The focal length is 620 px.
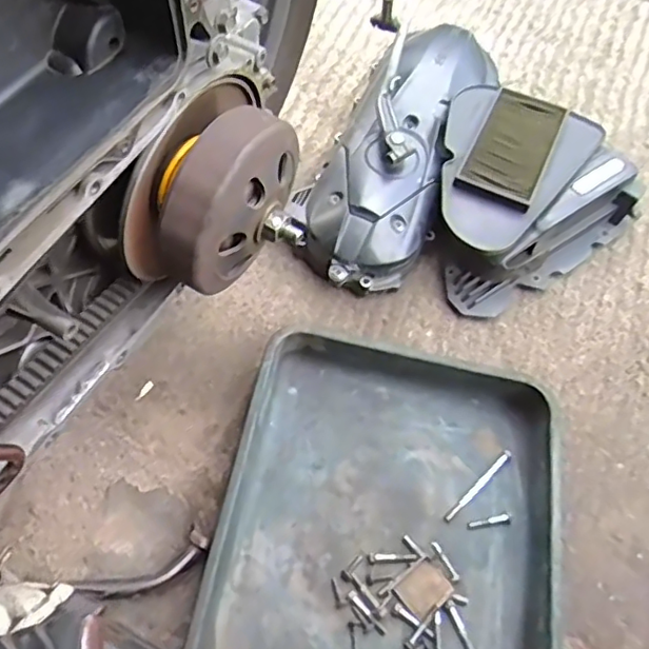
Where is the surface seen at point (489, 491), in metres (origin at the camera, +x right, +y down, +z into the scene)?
(0.147, 0.149, 0.589)

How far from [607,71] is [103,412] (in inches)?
31.48

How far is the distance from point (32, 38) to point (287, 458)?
0.42 m

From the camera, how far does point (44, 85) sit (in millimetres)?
288

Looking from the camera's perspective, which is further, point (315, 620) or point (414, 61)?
point (414, 61)

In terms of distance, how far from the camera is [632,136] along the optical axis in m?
0.81

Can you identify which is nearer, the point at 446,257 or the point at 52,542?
the point at 52,542

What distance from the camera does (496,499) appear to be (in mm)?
587

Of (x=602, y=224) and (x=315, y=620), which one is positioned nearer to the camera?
(x=315, y=620)

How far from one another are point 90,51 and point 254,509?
410mm

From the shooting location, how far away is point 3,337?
373mm

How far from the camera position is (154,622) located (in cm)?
52.5

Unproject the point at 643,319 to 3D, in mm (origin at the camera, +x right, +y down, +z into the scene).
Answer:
(335, -7, 686)

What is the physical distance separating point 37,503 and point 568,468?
19.33 inches

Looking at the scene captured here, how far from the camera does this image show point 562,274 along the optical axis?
699mm

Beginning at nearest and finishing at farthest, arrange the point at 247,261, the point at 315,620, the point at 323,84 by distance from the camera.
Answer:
the point at 247,261 < the point at 315,620 < the point at 323,84

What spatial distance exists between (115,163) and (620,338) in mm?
562

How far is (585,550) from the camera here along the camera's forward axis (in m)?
0.58

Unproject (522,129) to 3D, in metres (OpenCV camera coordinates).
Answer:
(0.210, -0.209, 0.665)

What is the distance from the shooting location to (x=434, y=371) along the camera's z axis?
60.6cm

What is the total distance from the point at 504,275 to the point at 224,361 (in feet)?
0.99

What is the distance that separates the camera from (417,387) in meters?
0.62

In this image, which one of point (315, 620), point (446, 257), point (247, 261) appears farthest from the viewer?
point (446, 257)
